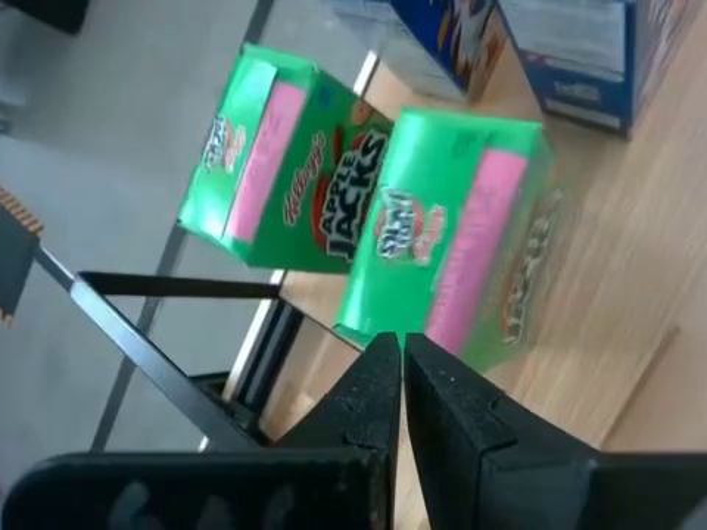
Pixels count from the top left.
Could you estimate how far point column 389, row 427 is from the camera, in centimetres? 6.4 centimetres
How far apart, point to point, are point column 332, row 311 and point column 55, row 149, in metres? 2.243 metres
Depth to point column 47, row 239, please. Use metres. 2.034 metres
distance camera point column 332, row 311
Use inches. 11.3 inches
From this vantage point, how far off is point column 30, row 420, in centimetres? 202.6 centimetres
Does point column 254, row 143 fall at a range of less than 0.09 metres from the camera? no
